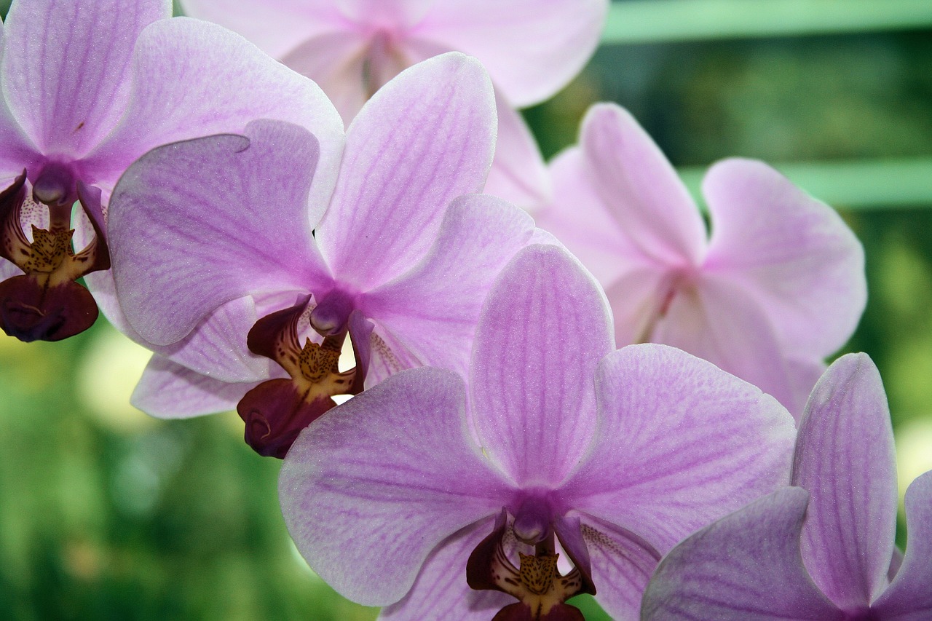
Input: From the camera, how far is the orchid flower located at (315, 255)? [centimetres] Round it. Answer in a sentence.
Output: Relative to the camera, the orchid flower located at (315, 255) sits at a depth of 22 cm.
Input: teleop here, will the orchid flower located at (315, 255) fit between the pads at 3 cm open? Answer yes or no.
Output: No
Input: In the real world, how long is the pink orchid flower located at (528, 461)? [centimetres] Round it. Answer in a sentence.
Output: The overall length of the pink orchid flower located at (528, 461) works out to 8 cm.
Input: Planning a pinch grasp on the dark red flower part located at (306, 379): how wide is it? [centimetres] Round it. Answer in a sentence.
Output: The real-world width of the dark red flower part located at (306, 379) is close to 2 cm.
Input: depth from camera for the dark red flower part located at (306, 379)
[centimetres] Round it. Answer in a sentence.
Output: The image puts the dark red flower part located at (306, 379) at a depth of 22 cm.
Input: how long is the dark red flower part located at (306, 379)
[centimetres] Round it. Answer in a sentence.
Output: Based on the photo, the length of the dark red flower part located at (306, 379) is estimated at 3 cm.
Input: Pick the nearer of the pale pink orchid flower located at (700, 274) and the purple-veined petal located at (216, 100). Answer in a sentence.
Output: Of the two, the pale pink orchid flower located at (700, 274) and the purple-veined petal located at (216, 100), the one nearest the camera is the purple-veined petal.
